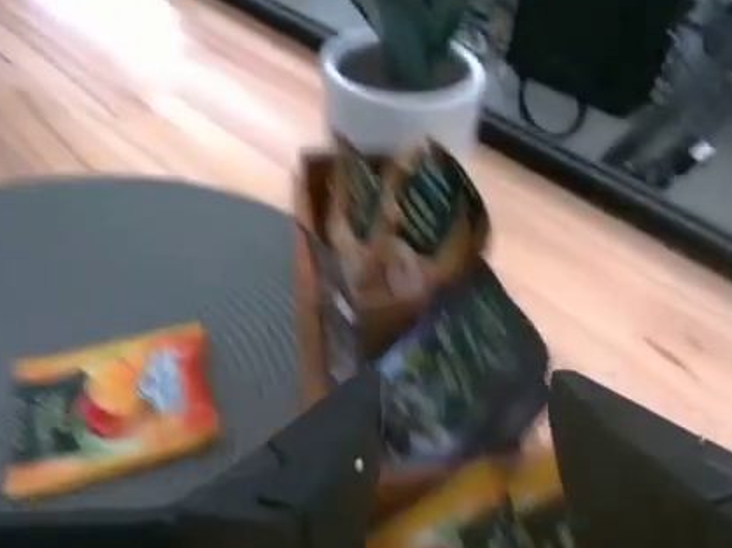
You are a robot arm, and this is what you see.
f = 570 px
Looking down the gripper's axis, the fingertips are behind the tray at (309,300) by 4.5 inches.
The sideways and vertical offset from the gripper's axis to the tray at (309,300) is 2.1 inches to the left and 0.9 inches down.
